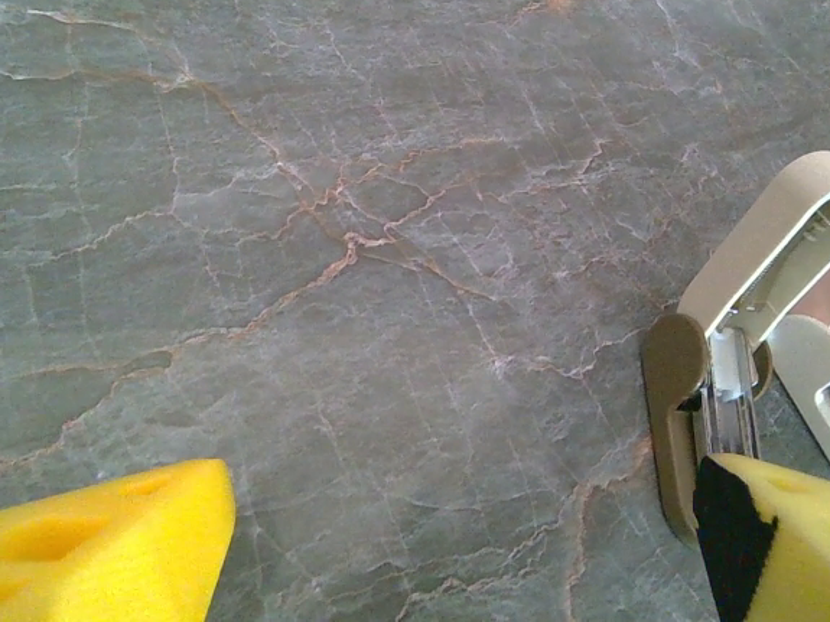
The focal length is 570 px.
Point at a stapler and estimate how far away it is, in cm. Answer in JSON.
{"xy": [708, 361], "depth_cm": 15.8}
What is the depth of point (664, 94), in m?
0.240
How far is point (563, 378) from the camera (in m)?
0.167
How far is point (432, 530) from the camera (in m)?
0.137
